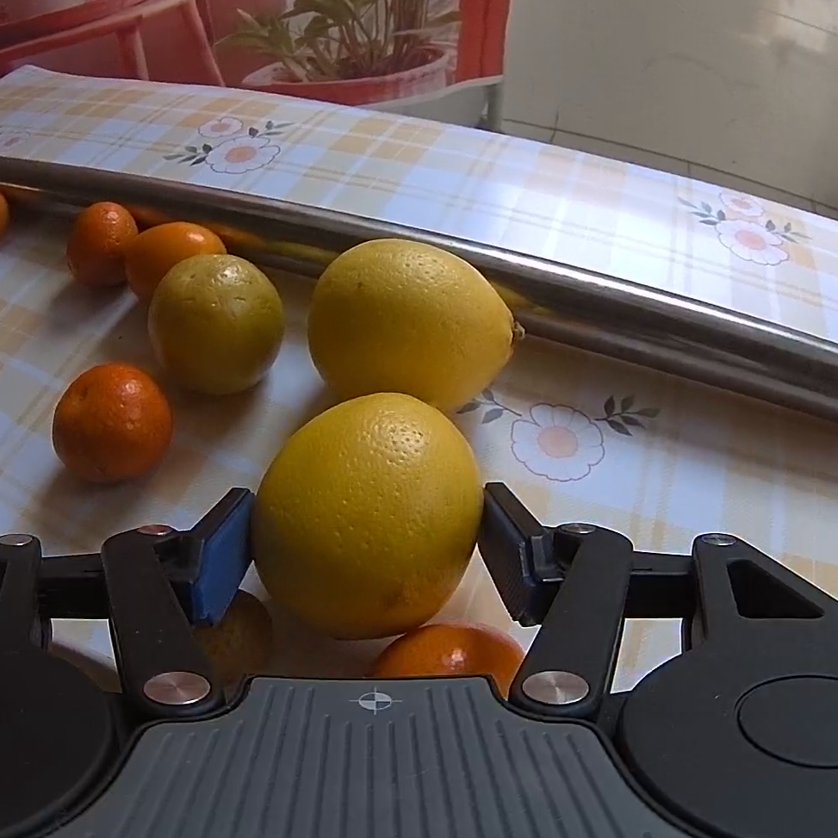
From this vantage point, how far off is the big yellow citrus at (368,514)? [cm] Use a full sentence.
Seen from the camera, the big yellow citrus at (368,514) lies at a depth of 11.7cm.
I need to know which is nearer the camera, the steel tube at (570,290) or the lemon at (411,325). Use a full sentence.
When the steel tube at (570,290) and the lemon at (411,325) are compared by distance to the camera, the closer is the lemon.
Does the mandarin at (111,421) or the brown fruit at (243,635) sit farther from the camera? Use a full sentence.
Of the mandarin at (111,421) and the brown fruit at (243,635), the more remote from the camera is the mandarin.
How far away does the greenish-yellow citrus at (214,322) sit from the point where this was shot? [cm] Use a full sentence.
Relative to the camera, the greenish-yellow citrus at (214,322) sits at a depth of 19.8cm.
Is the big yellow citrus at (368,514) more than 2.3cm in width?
Yes
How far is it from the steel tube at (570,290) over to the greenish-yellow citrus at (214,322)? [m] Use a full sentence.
The distance from the steel tube at (570,290) to the greenish-yellow citrus at (214,322) is 0.119m.
